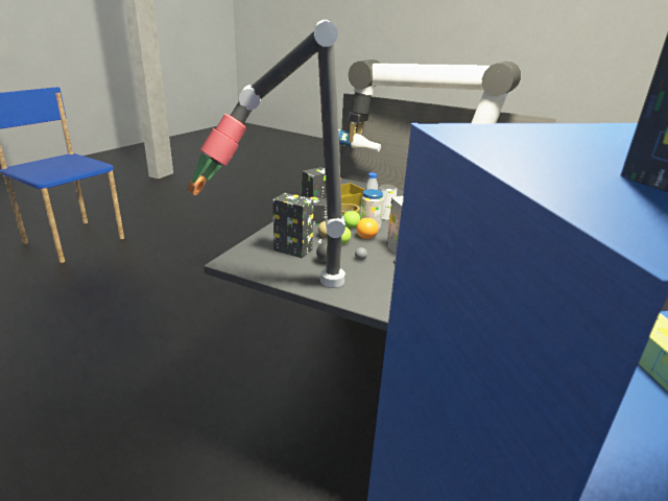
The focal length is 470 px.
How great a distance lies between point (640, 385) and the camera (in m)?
0.49

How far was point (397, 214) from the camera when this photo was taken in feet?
4.87

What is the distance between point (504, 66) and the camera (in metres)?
1.54

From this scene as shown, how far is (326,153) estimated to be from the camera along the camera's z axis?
1.17 metres

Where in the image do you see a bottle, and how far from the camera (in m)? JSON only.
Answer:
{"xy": [357, 141], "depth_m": 1.966}

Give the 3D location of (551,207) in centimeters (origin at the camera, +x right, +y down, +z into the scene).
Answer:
(11.7, -2.3, 25.4)

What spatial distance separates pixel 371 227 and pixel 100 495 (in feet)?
3.83

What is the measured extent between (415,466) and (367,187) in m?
1.43

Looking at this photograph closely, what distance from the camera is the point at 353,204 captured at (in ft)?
6.20

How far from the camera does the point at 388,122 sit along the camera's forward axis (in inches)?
78.69

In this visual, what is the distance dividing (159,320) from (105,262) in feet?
2.32

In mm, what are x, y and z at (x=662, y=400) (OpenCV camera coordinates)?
(329, 150, 474)

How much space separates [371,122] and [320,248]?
2.753 ft

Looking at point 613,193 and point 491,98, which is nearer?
point 613,193

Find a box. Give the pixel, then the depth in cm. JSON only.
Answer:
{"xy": [292, 224], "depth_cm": 144.4}

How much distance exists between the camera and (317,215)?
170.0 cm

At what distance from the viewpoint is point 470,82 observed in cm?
163.3

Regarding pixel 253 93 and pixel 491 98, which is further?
pixel 491 98

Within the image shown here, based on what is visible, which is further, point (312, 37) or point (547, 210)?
point (312, 37)

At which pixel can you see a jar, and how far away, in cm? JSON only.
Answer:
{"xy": [373, 206], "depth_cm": 163.8}
